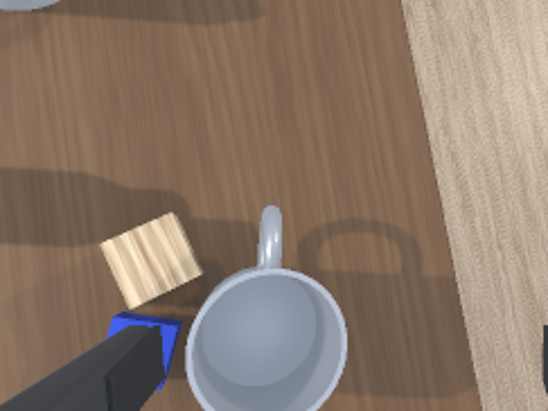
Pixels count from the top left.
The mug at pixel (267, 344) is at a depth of 42.8 cm.
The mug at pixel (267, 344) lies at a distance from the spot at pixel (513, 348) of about 77.9 cm.
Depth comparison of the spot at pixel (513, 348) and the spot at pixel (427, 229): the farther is the spot at pixel (513, 348).
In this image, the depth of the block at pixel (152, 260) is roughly 39.1 cm.
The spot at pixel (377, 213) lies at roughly 44.4 cm from the camera.
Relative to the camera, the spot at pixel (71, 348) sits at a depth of 42.6 cm.
